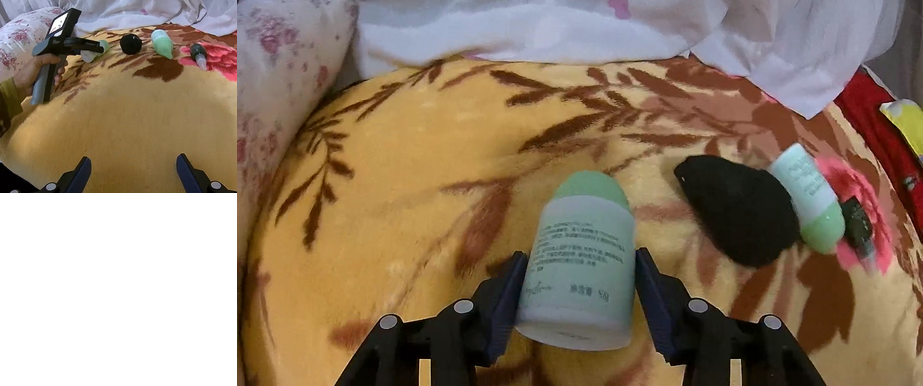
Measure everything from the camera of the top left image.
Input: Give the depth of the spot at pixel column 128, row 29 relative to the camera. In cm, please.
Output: around 54 cm
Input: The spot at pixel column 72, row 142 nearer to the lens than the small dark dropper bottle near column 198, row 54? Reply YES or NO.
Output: YES
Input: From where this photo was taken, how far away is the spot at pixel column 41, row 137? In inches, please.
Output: around 7 in
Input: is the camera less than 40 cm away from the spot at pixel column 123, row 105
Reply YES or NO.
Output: YES
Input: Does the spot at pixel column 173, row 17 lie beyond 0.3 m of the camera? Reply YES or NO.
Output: YES
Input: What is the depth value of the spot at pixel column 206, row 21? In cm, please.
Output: around 39 cm
